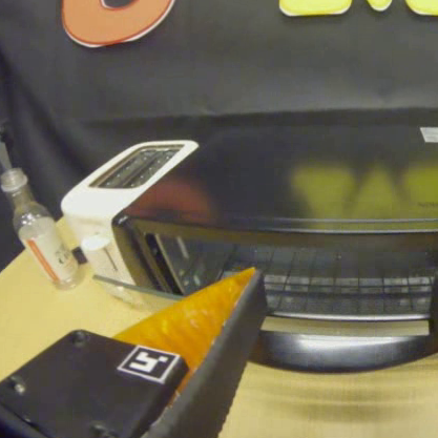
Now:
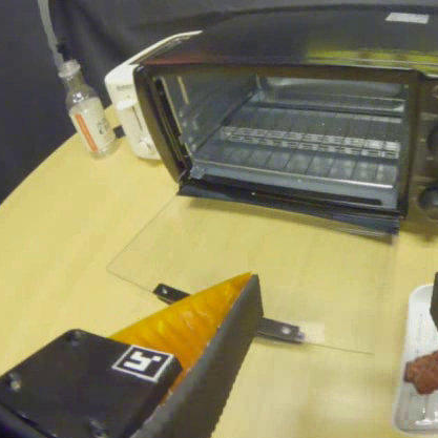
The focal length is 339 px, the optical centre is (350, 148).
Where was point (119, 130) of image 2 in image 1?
[79, 255]
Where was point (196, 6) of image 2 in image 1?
[164, 106]
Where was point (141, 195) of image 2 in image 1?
hidden
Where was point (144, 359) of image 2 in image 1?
on the gripper
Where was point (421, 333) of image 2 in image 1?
out of view
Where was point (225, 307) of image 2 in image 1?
on the gripper
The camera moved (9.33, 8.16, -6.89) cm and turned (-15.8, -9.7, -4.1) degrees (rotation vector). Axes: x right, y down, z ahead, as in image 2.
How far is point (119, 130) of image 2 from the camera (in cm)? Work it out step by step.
Match in image 1: (79, 255)
Lens distortion: too large to triangulate
Depth by eye ≈ 56.2 cm
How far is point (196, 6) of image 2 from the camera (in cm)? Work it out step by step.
Match in image 1: (164, 106)
Lens distortion: too large to triangulate
Depth by eye ≈ 59.7 cm
